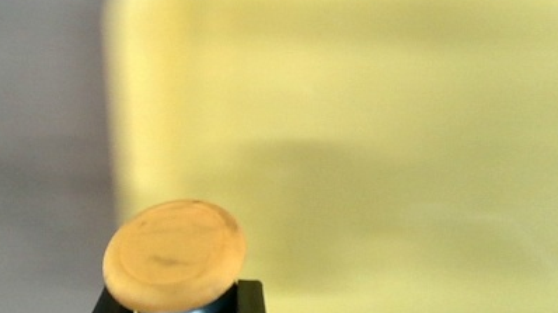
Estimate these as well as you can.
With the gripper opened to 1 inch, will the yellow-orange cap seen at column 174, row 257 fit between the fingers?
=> no
